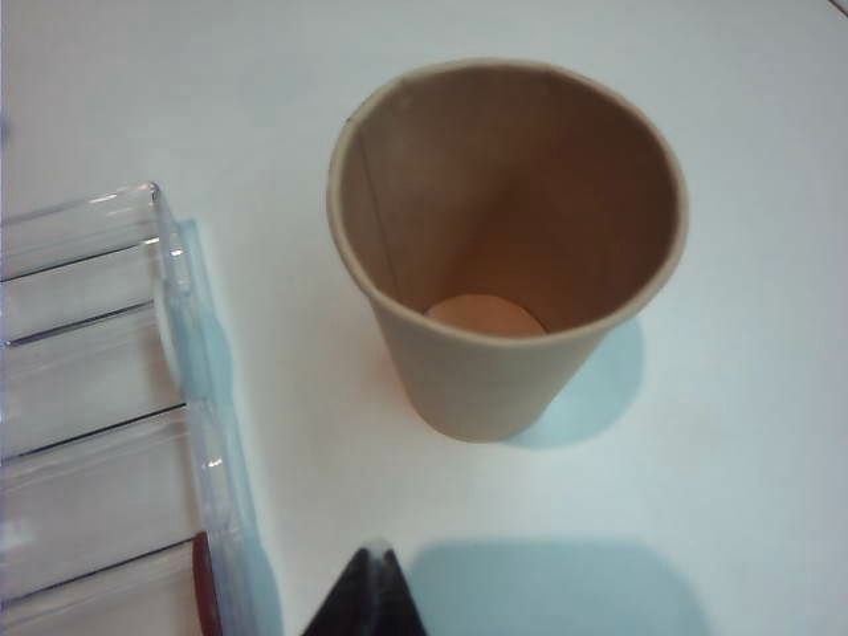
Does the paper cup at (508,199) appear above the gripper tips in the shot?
yes

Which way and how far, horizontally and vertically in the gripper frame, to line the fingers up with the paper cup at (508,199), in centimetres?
right 2.9 centimetres and up 2.1 centimetres

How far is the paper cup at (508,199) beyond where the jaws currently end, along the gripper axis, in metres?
0.102 metres

